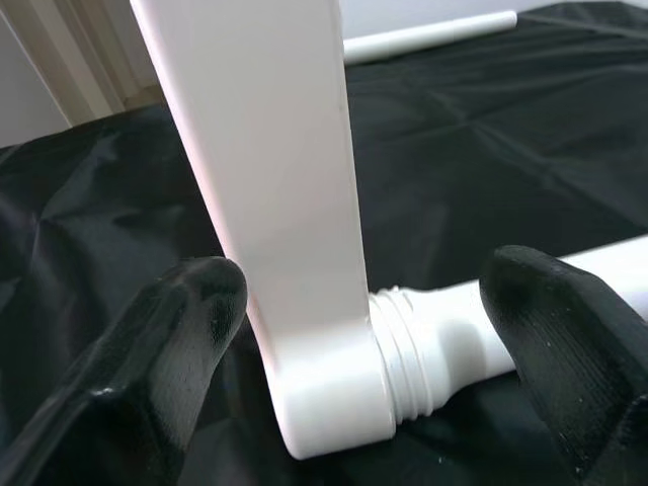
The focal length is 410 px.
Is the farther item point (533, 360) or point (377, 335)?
point (377, 335)

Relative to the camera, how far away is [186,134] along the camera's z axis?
84mm

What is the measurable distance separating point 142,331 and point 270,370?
0.067 metres

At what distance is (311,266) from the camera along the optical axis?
106 mm

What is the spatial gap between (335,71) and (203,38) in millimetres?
25

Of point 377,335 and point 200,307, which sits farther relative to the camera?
point 377,335

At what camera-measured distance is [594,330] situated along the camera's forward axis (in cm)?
6.3

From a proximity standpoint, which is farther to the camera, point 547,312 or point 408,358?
point 408,358

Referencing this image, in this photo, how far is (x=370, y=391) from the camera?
121mm

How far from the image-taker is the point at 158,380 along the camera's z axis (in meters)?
0.061

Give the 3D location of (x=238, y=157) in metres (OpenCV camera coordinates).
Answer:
(-0.019, -0.018, 0.086)

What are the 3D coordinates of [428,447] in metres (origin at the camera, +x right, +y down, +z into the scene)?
(0.033, 0.067, 0.133)

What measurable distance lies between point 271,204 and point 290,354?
0.051 m

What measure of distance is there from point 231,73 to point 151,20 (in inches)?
0.61

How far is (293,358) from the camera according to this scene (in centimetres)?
12.2

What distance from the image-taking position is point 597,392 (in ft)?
0.207

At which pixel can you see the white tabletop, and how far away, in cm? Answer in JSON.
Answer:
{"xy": [263, 204], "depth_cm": 9.3}

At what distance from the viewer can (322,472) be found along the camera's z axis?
0.133 metres
